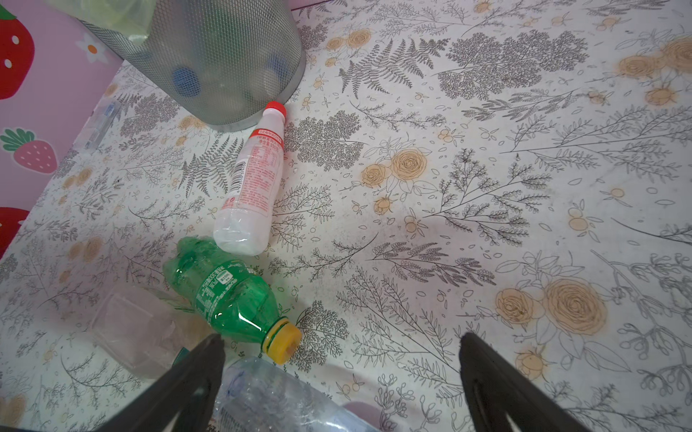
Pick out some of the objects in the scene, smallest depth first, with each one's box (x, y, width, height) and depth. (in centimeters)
green plastic bottle: [163, 237, 139, 127]; 21.4 cm
clear plastic container: [89, 284, 124, 95]; 23.0 cm
white plastic bottle: [213, 102, 73, 154]; 24.0 cm
metal mesh trash bin: [84, 0, 221, 131]; 29.6 cm
clear plastic container: [73, 98, 48, 54]; 51.1 cm

